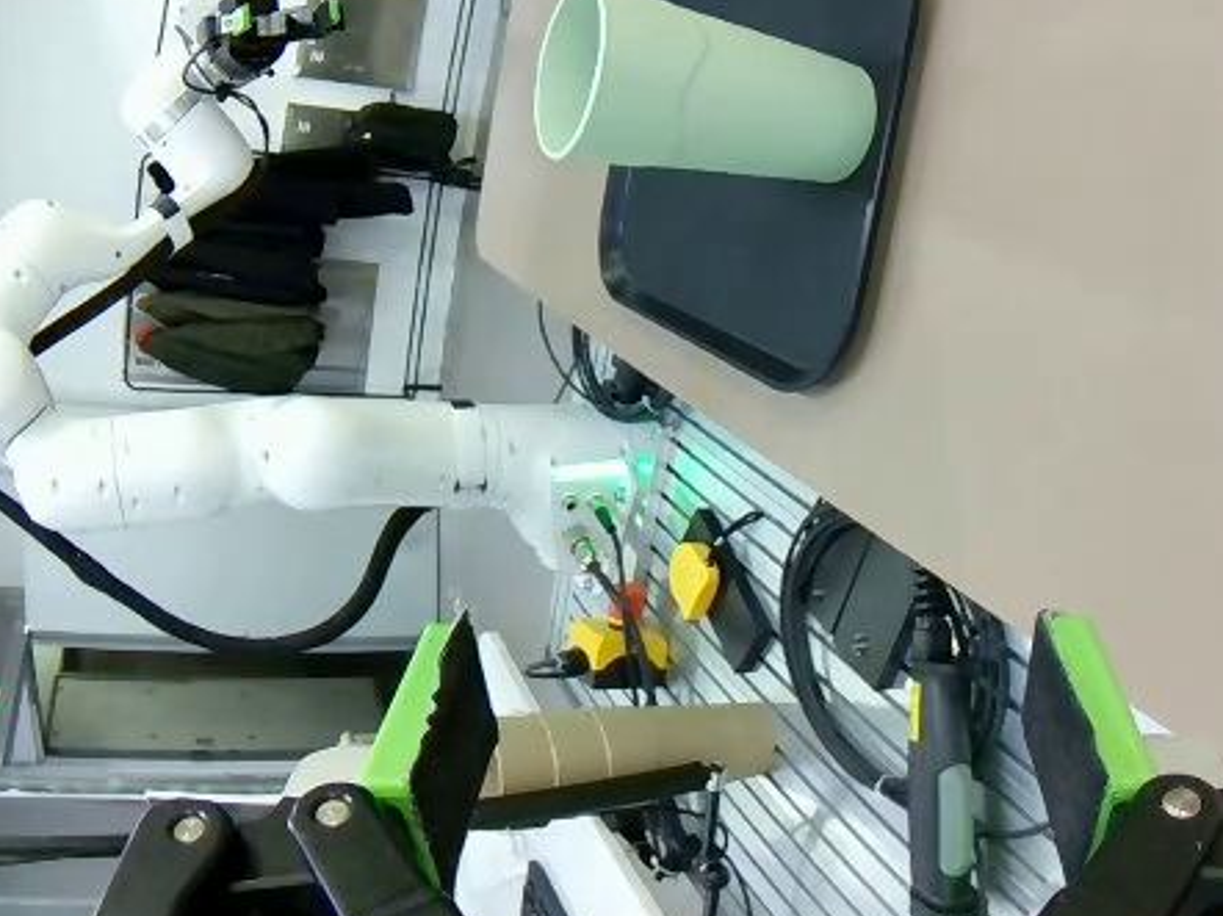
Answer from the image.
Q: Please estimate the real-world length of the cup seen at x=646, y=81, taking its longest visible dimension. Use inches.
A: ~6.9 in
